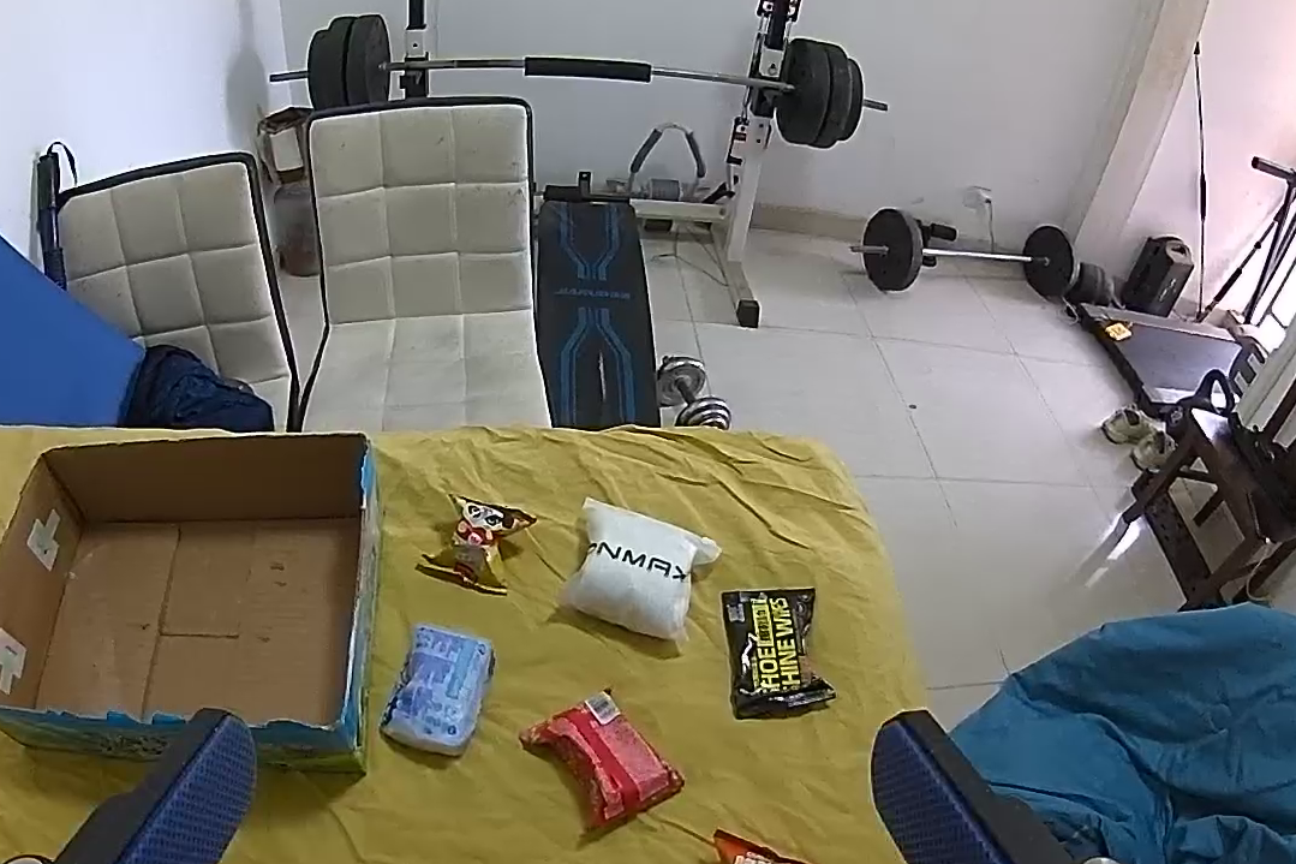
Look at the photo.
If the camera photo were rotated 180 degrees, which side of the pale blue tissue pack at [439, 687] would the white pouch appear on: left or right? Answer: Left
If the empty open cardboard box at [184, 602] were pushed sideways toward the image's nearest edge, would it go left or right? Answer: Left
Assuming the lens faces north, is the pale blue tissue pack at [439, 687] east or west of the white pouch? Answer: West
